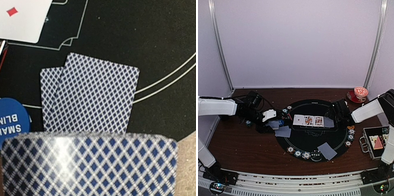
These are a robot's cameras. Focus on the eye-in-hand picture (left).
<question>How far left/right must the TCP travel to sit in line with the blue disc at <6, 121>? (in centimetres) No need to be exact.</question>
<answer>The TCP must translate sideways to align with the blue disc at <6, 121>, by 7 cm to the left.</answer>
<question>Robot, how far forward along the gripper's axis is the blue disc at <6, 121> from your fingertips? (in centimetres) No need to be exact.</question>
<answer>The forward offset of the blue disc at <6, 121> from the gripper's fingertips along the gripper's axis is 7 cm.</answer>
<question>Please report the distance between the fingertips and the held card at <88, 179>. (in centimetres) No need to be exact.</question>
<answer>Right now, the held card at <88, 179> is 5 cm from the gripper tips.</answer>
